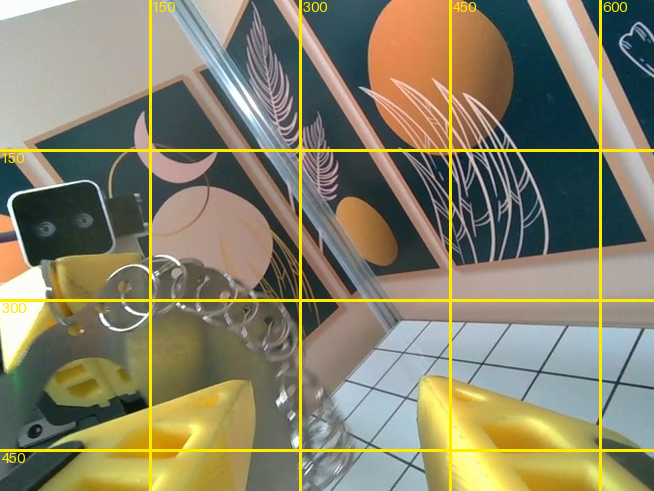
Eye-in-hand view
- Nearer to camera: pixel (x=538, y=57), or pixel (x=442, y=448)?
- Pixel (x=442, y=448).
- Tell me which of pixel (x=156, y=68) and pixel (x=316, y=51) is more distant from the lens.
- Pixel (x=156, y=68).
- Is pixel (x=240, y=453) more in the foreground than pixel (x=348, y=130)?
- Yes.
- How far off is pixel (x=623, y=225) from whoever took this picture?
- About 494 mm.
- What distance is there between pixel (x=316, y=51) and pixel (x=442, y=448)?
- About 718 mm.
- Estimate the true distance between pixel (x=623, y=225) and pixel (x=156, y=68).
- About 859 mm.
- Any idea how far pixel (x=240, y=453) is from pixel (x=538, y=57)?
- About 522 mm.
